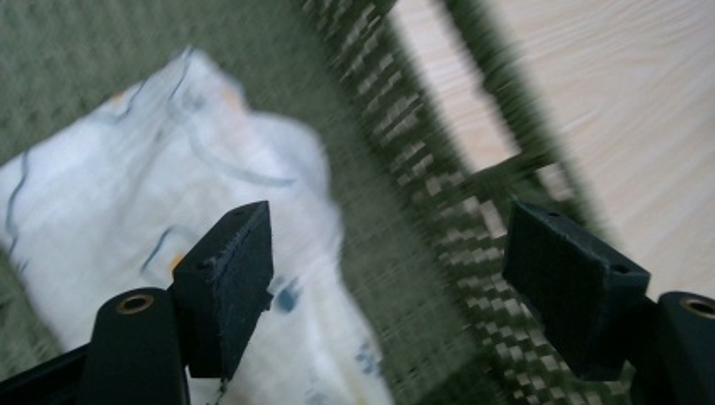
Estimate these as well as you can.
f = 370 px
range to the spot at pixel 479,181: 0.158 m
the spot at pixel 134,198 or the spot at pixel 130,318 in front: the spot at pixel 130,318
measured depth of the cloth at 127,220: 0.170 m
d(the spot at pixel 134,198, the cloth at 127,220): 0.011 m
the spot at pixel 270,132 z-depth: 0.198 m
